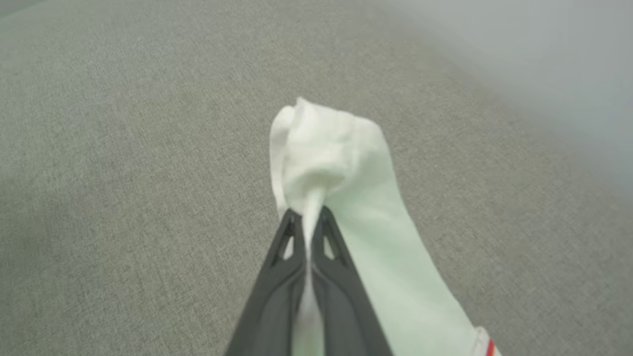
(1) I want to know how far the spot at 467,150 is from the camera.
Solution: 28.2 centimetres
(2) does the spot at 553,270 exceed 10 centimetres in distance from the camera
(yes/no)
Solution: yes
(3) Between the spot at 553,141 and the spot at 1,239, what's closest to the camera?
Solution: the spot at 1,239
(4) Please compare the spot at 456,64 and the spot at 479,296 and say which is nearer to the camera.
Solution: the spot at 479,296
(5) Find the real distance, not the image one, between the spot at 479,296 and the spot at 456,64.
Solution: 25.2 centimetres
(6) What distance is the spot at 594,332 from the camera at?
Solution: 20.2 centimetres
